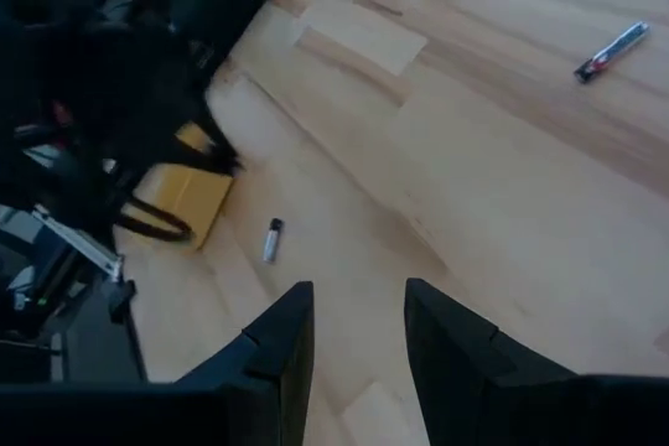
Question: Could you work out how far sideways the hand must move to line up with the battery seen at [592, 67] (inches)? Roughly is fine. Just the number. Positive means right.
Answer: 7

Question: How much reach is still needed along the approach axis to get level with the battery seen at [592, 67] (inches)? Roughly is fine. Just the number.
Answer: 7

